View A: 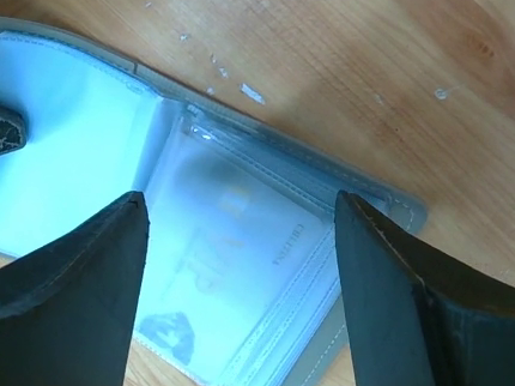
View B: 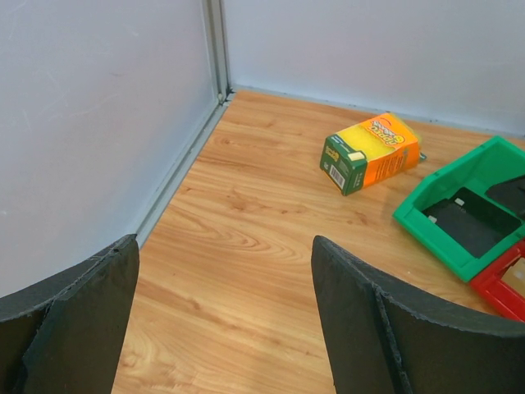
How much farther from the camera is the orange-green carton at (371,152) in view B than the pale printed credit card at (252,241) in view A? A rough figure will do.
34 centimeters
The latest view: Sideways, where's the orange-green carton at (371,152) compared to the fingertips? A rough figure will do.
21 centimeters right
